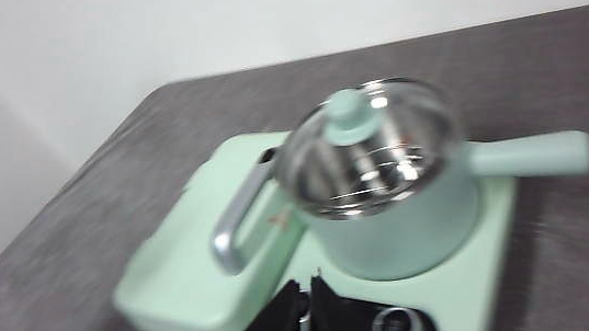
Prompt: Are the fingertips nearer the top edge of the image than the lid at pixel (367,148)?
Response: no

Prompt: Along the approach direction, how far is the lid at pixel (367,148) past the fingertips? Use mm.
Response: 272 millimetres

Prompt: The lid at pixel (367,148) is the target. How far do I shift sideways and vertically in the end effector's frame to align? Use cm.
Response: right: 5.2 centimetres; down: 4.9 centimetres

